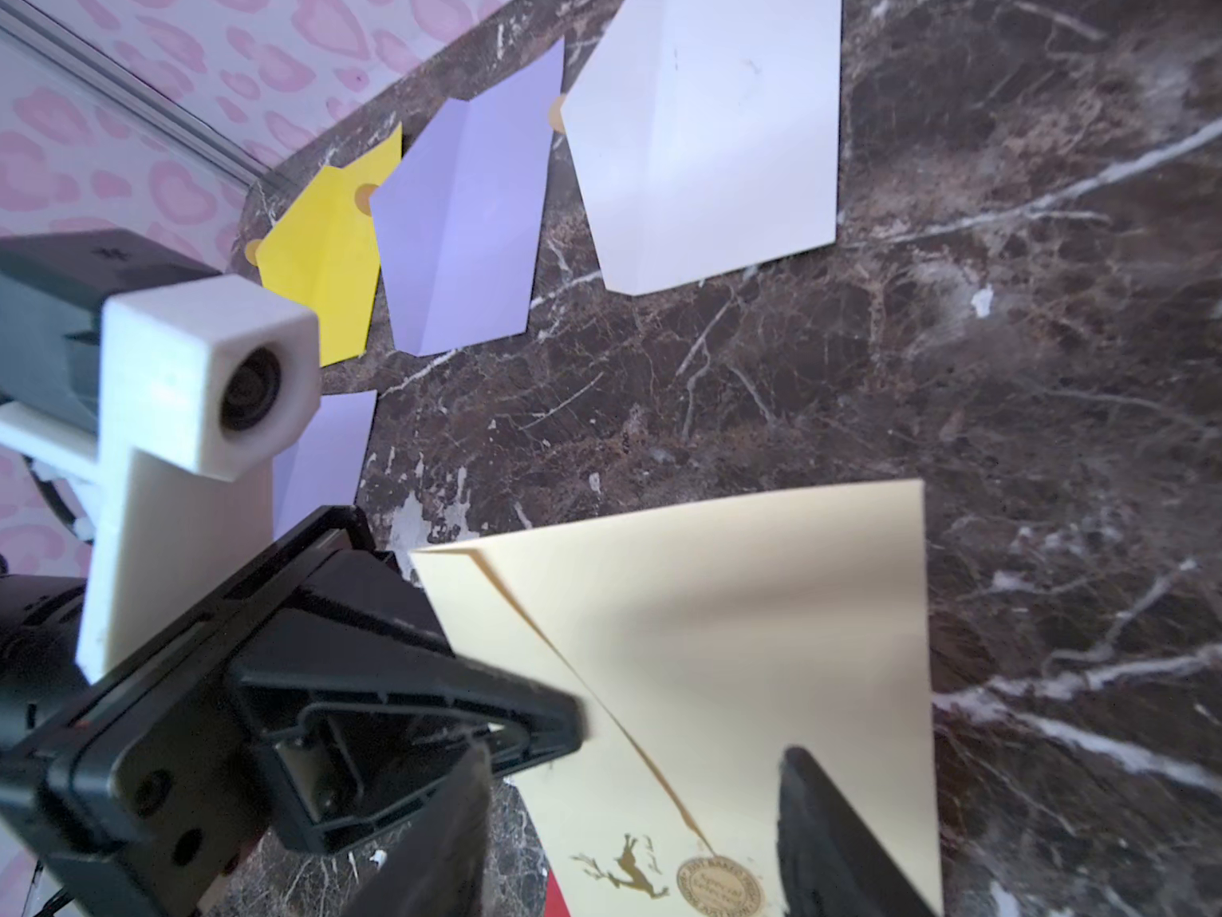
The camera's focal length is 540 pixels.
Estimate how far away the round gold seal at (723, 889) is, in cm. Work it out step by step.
True span ≈ 2.4 cm
Endpoints: (679, 867), (759, 907)
Apparent span = √((759 - 679)² + (907 - 867)²) = 89 px
Depth = focal length × true span / apparent span = 540 × 2.4 / 89 = 14.6 cm
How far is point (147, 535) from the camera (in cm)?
11.6
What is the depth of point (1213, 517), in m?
0.164
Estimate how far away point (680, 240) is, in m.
0.299
